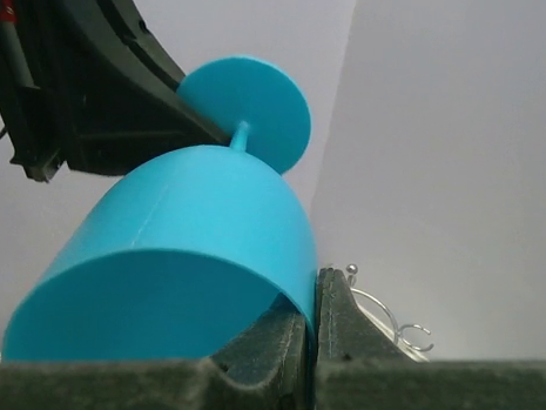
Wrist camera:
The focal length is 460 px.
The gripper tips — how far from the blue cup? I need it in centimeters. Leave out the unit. 5.8
